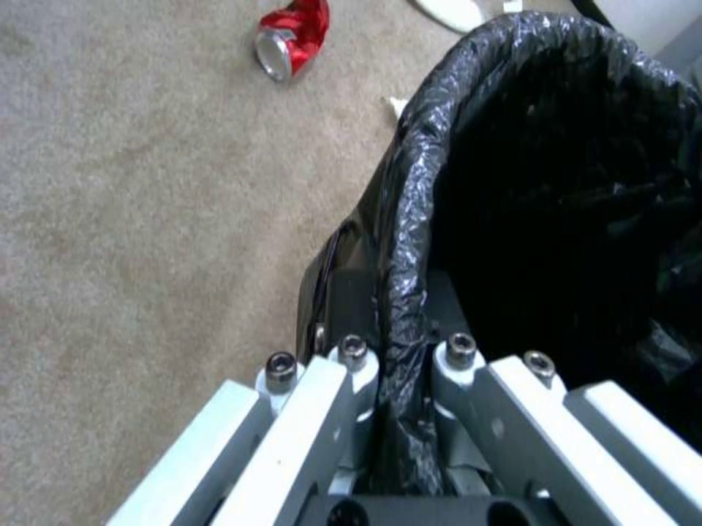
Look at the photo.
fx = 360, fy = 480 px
From the camera, how far is point (534,456)?

2.6 in

From the camera, how far is point (151,27)?

16.7 in

From the camera, how far is point (229,207)?

16.0 in

From the camera, how far is point (307,235)?

17.7 in

